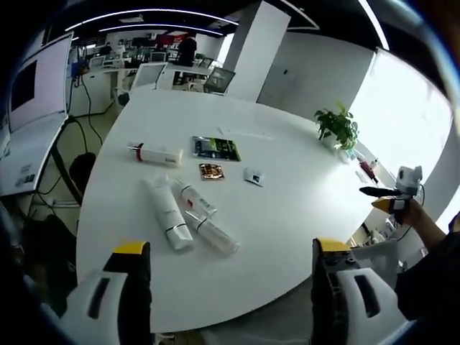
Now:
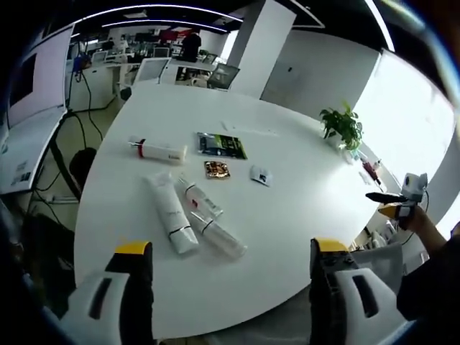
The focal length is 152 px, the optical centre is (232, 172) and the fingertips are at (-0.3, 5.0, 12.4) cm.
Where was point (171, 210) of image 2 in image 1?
[167, 209]
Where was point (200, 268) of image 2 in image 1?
[195, 264]
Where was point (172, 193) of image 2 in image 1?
[168, 194]
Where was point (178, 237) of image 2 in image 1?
[174, 234]
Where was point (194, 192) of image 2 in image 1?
[189, 192]
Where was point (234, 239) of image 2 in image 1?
[227, 236]
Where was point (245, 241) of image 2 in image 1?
[238, 238]
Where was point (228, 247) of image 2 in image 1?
[222, 244]
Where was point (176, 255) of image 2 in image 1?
[173, 251]
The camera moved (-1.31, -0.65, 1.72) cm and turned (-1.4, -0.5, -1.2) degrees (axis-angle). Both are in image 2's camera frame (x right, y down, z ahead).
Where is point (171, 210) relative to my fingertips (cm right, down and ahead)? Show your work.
Same point in image 1: (167, 209)
Lens distortion: small
Without the rotation = (167, 209) rotated by (1.4, 0.5, 1.2) degrees = (168, 204)
Parallax in y = 204 − 210 = -6 px, too small to triangulate
Estimated depth ≈ 25.1 cm
Right of the camera ≈ -11.0 cm
Down from the camera ≈ 6.7 cm
From the fingertips = (right, down, depth) − fingertips = (-11.0, 6.7, 25.1) − (-0.3, 5.0, 12.4) = (-10.7, 1.7, 12.7) cm
Between the fingers? no
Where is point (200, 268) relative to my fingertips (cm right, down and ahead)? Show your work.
Same point in image 1: (195, 264)
Lens distortion: too large to triangulate
Estimated depth ≈ 21.7 cm
Right of the camera ≈ -5.4 cm
Down from the camera ≈ 16.3 cm
From the fingertips = (right, down, depth) − fingertips = (-5.4, 16.3, 21.7) − (-0.3, 5.0, 12.4) = (-5.1, 11.3, 9.3) cm
Between the fingers? no
